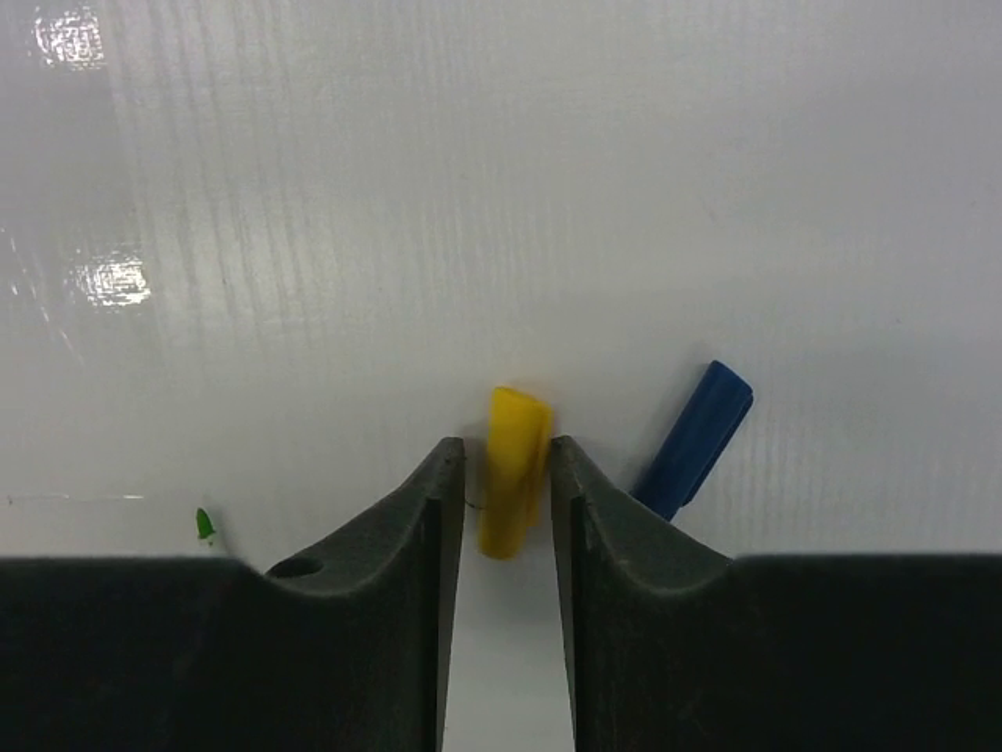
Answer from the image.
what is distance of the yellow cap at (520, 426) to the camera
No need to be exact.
14 cm
